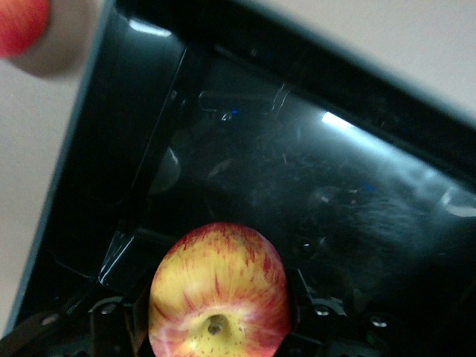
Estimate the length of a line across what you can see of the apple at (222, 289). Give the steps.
True size ≈ 6.2 cm
Edges: (150, 289), (287, 289)
Size in pixels = 287 - 150 = 137 px
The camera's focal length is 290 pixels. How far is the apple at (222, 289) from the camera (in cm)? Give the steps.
Distance from the camera = focal length · true size / size in pixels = 290 · 6.2 / 137 = 13.1 cm
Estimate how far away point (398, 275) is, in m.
0.247
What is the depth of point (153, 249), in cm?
24.4
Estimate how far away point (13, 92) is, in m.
0.212
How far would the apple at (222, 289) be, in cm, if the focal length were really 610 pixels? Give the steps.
Distance from the camera = focal length · true size / size in pixels = 610 · 6.2 / 137 = 27.6 cm
